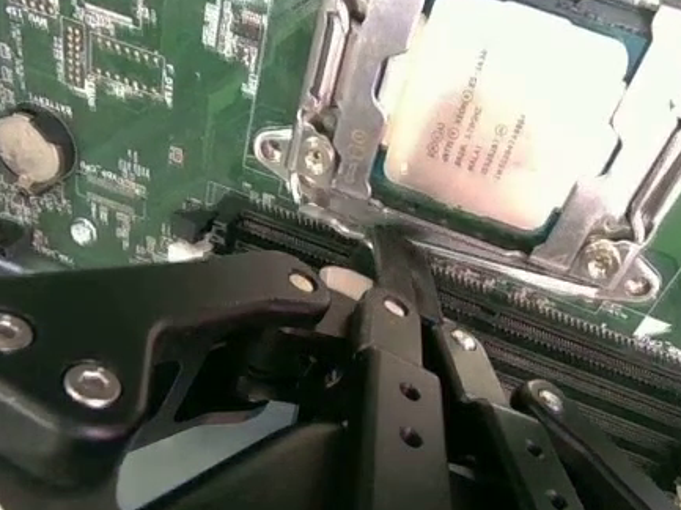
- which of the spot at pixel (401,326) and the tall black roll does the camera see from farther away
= can't see any tall black roll
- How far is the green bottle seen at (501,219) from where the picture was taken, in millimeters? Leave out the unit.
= not in view
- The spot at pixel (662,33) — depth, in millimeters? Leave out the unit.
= 116
